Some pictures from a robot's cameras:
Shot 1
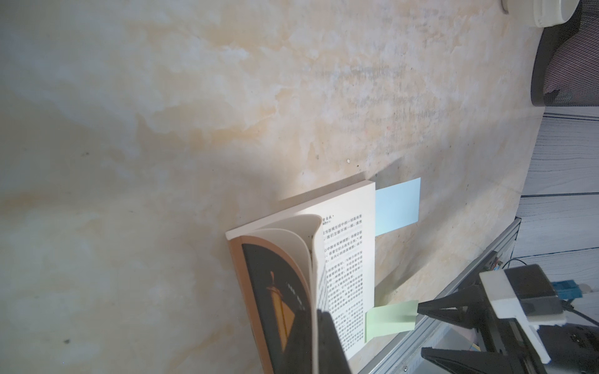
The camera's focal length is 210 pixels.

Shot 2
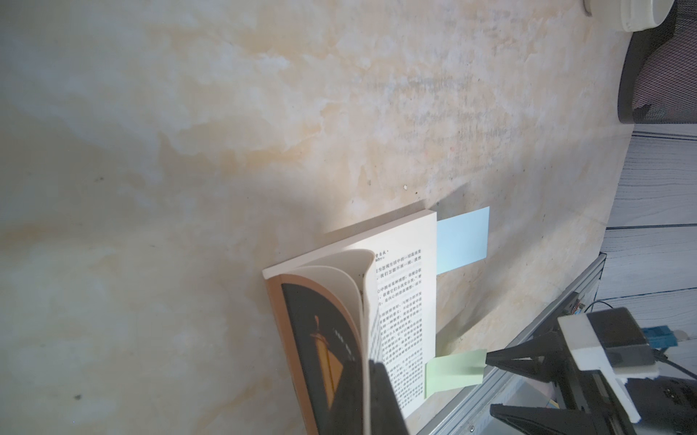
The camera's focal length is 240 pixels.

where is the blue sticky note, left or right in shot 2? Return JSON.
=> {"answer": "right"}
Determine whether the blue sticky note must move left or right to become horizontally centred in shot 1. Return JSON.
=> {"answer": "left"}
